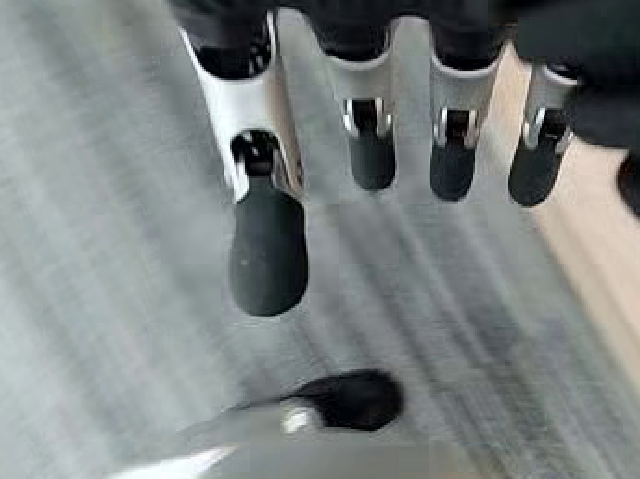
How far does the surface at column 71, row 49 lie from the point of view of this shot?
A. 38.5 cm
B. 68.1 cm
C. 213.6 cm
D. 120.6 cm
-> B. 68.1 cm
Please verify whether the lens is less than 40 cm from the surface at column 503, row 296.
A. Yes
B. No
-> B. No
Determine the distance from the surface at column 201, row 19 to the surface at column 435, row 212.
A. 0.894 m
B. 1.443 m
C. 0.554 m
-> C. 0.554 m
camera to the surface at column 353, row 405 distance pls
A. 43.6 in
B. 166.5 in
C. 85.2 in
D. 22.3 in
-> D. 22.3 in
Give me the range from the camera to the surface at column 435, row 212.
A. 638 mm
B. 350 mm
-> A. 638 mm
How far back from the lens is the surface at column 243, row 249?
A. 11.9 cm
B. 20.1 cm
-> A. 11.9 cm
